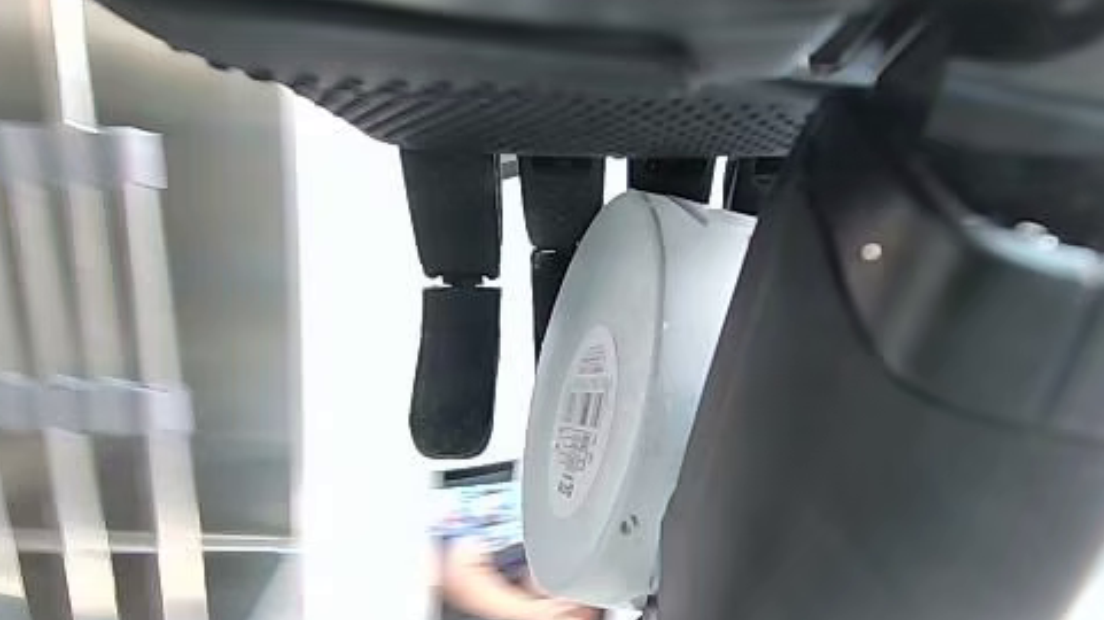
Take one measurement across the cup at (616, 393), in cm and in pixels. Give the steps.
True size ≈ 6.3 cm
Opposite edges: (558, 596), (673, 199)
Size in pixels = √((673 − 558)² + (596 − 199)²) = 413 px
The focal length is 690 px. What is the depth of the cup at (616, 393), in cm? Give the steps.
Depth = focal length × true size ÷ size in pixels = 690 × 6.3 ÷ 413 = 10.5 cm
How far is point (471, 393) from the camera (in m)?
0.145
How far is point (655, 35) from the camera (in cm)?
5.1
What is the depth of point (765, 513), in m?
0.060
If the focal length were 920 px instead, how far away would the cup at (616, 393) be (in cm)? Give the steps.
Depth = focal length × true size ÷ size in pixels = 920 × 6.3 ÷ 413 = 14.0 cm
